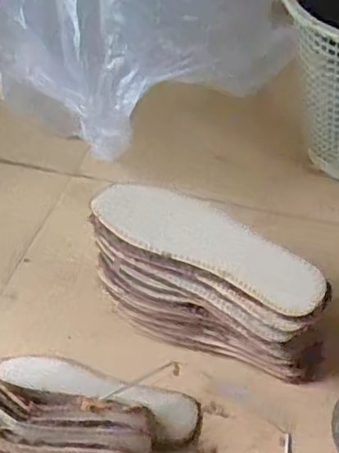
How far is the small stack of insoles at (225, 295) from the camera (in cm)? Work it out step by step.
Edge pixels: (89, 218), (331, 296)
Actual size: about 26.0 cm
Apparent size = sqrt((331 - 89)^2 + (296 - 218)^2) = 254 px
Focal length: about 590 px
Depth = focal length * actual size / apparent size = 590 * 26.0 / 254 = 60.4 cm
